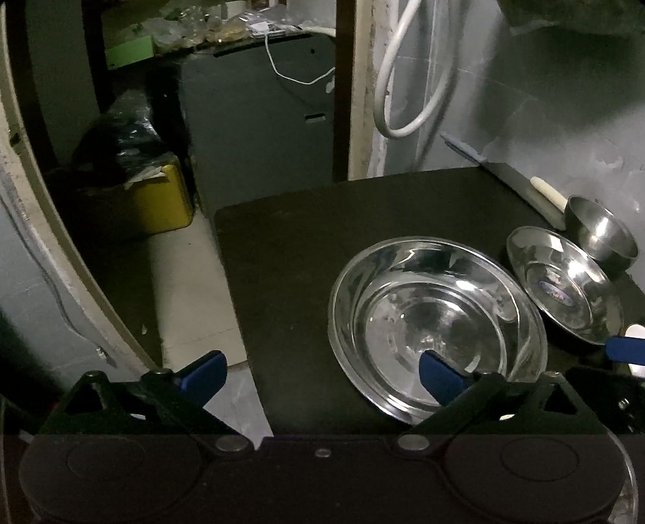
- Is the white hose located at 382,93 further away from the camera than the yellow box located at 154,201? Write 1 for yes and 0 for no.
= 0
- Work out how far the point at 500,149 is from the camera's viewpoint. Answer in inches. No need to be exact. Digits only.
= 18
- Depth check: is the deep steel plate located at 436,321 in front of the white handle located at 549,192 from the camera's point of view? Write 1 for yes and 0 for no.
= 1
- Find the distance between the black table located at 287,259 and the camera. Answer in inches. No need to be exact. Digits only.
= 11
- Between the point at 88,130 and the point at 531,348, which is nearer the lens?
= point at 531,348
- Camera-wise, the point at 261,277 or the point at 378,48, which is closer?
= point at 261,277
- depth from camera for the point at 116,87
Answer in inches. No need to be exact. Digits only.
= 46
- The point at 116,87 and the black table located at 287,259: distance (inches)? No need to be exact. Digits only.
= 66
